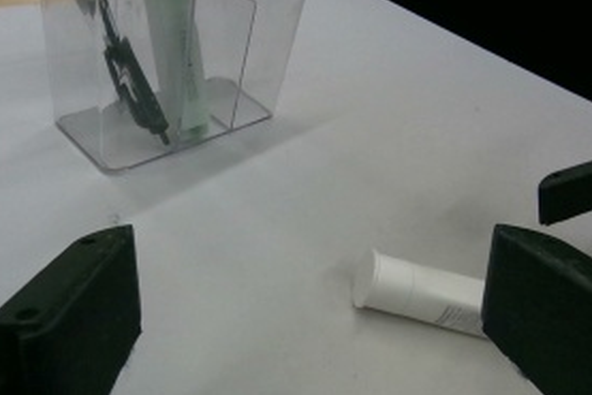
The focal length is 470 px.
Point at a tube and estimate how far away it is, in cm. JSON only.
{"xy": [419, 289], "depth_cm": 19.7}
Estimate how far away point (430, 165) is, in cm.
31.4
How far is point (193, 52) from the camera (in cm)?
22.4
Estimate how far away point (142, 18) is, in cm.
19.2
